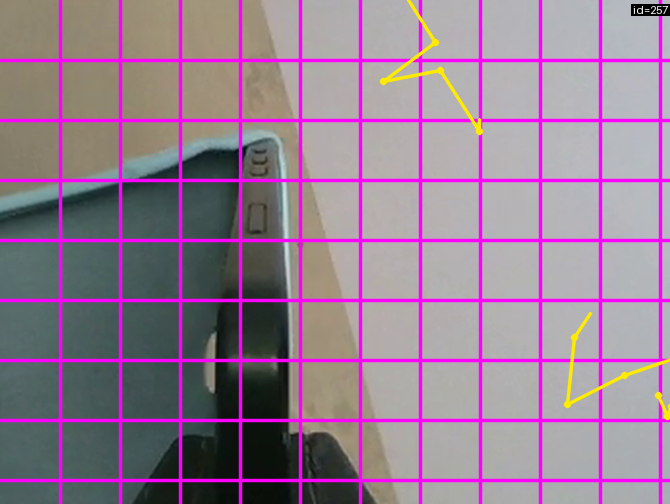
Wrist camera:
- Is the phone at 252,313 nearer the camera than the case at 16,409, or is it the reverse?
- the phone
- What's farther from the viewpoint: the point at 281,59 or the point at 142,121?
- the point at 281,59
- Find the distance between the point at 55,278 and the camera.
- 0.134 m
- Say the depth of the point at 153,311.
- 0.153 m
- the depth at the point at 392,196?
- 0.614 m
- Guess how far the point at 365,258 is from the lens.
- 0.636 m
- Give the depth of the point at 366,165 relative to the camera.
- 0.624 m
